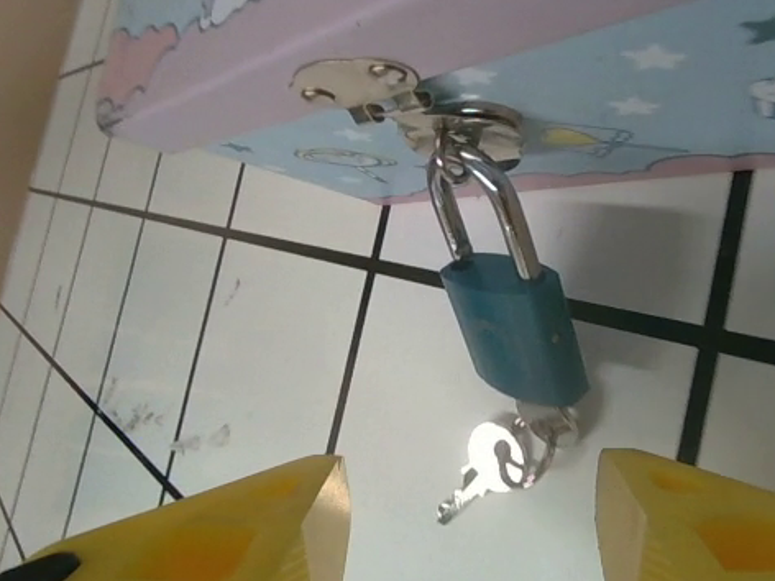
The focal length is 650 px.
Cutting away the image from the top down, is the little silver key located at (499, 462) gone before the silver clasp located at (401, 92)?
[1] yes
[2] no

2

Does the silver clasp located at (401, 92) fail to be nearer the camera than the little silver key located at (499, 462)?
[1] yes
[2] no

2

